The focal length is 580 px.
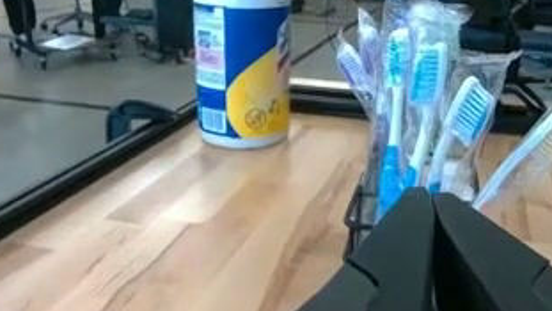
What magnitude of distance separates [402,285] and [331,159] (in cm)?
45.5

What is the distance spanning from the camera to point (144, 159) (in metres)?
0.552

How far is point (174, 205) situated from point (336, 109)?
0.229 metres

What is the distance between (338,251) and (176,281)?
10.6cm

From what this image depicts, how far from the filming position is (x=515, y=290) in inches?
2.55

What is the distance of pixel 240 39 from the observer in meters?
0.525

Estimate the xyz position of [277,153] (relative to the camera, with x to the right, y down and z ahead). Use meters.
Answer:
(0.004, -0.002, 0.537)

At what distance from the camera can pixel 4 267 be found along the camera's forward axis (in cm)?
42.6

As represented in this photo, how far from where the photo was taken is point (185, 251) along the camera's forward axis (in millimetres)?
419

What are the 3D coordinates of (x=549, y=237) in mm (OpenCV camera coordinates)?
(193, 59, 386)

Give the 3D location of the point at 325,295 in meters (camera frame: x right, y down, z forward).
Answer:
(0.006, 0.016, 0.067)

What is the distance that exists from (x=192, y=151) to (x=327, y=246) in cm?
19.8

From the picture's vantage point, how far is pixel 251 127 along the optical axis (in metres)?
0.546

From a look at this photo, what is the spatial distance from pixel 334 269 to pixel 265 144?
7.76 inches

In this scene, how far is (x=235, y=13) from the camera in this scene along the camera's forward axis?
1.689ft

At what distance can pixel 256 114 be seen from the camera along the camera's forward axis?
54.8 centimetres

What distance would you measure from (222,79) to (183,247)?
179 mm

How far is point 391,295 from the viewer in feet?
0.217
